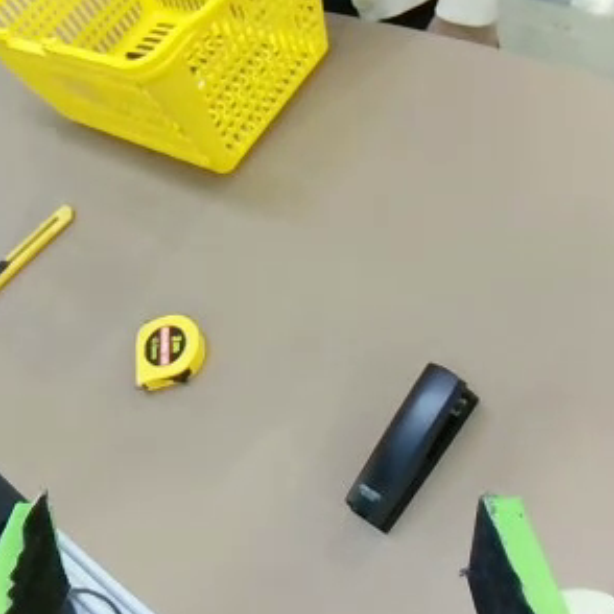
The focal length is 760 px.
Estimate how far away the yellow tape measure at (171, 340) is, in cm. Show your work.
Actual size ≈ 6.2 cm
Endpoints: (171, 316), (171, 387)
Size in the image = 387 - 316 = 71 px
Depth = focal length * actual size / size in the image = 760 * 6.2 / 71 = 66.4 cm
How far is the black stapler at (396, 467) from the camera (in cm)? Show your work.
Actual size ≈ 11.5 cm
Endpoints: (362, 519), (457, 377)
Size in the image = sqrt((457 - 362)^2 + (519 - 377)^2) = 171 px
Depth = focal length * actual size / size in the image = 760 * 11.5 / 171 = 51.1 cm
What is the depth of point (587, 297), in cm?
54.1
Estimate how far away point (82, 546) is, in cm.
58.3
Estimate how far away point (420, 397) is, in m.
0.496
